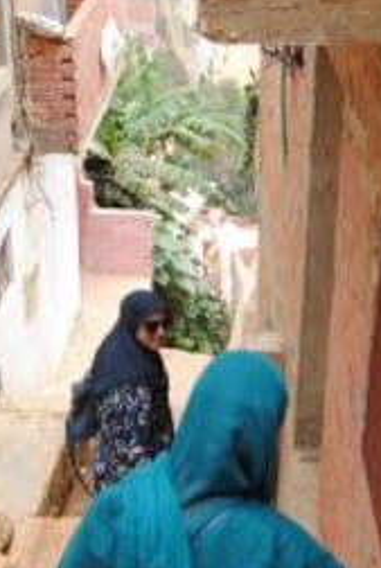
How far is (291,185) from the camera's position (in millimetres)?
6008

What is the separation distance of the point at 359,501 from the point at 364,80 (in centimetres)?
145

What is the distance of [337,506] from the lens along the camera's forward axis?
4.46m

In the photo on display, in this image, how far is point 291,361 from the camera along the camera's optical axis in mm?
5831

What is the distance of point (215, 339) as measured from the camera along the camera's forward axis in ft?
42.5

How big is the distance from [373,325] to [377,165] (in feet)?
1.82

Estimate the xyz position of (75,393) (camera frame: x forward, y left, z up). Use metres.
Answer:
(5.76, 0.59, -0.56)

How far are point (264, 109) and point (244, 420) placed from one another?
5706 mm

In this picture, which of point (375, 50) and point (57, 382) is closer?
point (375, 50)

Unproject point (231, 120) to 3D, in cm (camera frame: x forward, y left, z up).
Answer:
(1487, -53, 215)

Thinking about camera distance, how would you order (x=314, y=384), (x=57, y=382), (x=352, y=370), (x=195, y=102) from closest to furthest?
(x=352, y=370), (x=314, y=384), (x=57, y=382), (x=195, y=102)

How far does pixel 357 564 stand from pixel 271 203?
370 centimetres

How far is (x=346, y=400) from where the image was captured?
4188 millimetres

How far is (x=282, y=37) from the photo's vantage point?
7.93 ft

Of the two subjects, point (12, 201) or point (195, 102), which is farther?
point (195, 102)

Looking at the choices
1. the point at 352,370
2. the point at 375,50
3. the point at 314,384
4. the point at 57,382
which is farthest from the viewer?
the point at 57,382

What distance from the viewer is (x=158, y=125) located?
47.0ft

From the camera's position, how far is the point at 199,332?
13.0 m

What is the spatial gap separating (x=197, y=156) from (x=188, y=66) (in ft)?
93.8

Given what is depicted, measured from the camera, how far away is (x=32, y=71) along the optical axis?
9.29 metres

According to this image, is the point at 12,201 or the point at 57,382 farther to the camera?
the point at 57,382

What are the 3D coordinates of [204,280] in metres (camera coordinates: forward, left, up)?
(13.90, -0.16, 0.04)

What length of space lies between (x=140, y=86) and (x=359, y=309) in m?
11.3
